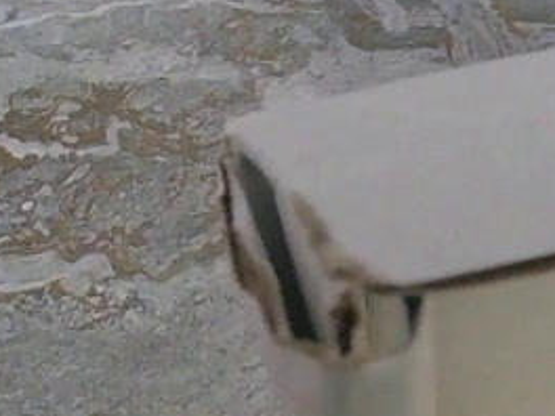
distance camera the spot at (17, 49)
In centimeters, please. Roughly 17.4 cm.
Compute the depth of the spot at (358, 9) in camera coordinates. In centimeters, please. The depth is 19.1 cm.
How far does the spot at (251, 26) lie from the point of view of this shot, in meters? That's 0.184 m.
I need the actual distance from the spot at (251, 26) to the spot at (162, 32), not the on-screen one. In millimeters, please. Roughly 19 mm in a straight line.
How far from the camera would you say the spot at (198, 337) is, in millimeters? Roughly 151 mm.
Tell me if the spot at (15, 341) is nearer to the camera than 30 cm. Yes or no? Yes
